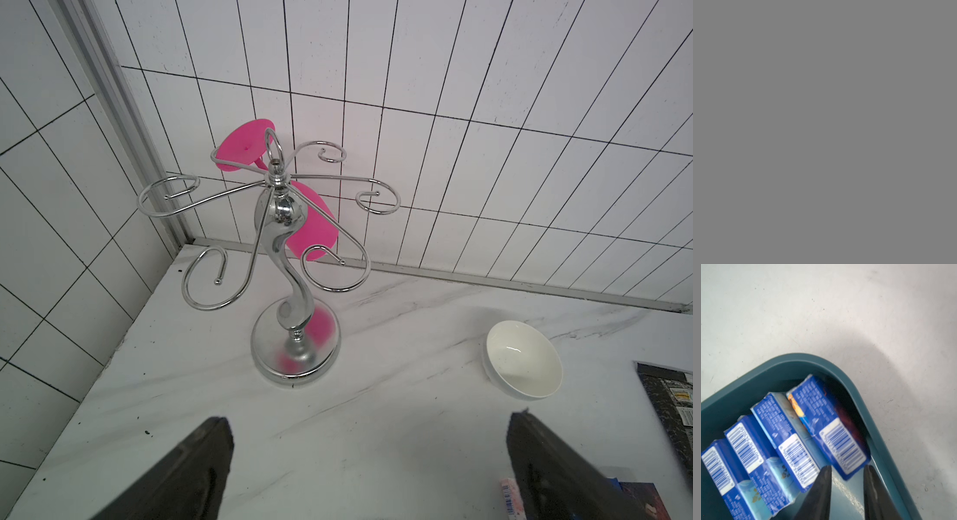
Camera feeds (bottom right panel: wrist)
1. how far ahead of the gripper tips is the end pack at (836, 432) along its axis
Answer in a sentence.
The approach-axis offset between the TCP and the end pack at (836, 432) is 0.019 m.
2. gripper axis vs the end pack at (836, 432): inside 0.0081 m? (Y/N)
N.
